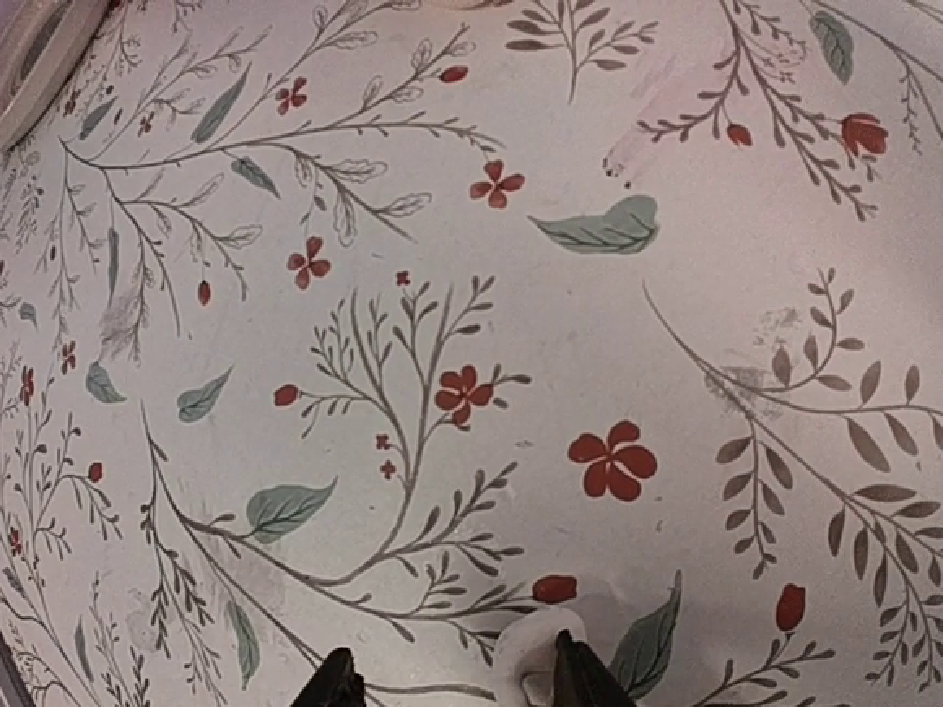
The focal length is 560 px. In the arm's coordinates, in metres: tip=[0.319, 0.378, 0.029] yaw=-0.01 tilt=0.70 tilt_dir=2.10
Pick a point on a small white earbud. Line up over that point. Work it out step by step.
Small white earbud: pixel (530, 663)
Spot straight below the gripper: (494, 640)
Gap right in the image ≈ 0.008 m
Gap up in the image ≈ -0.005 m
Image right, in the arm's axes = (cos(yaw), sin(yaw)) = (cos(-0.01), sin(-0.01)) = (1.000, -0.010)
Image up, in the arm's axes = (-sin(yaw), cos(yaw)) = (0.010, 1.000)
Move = gap right · image right + gap up · image up = 0.008 · (1.000, -0.010) + (-0.005) · (0.010, 1.000) = (0.008, -0.005) m
New position = tip + move = (0.319, 0.378) + (0.008, -0.005) = (0.327, 0.373) m
Length of the move = √(0.008² + (-0.005)²) = 0.009 m
Already lined up (within 0.02 m)? 0.009 < 0.02, so yes
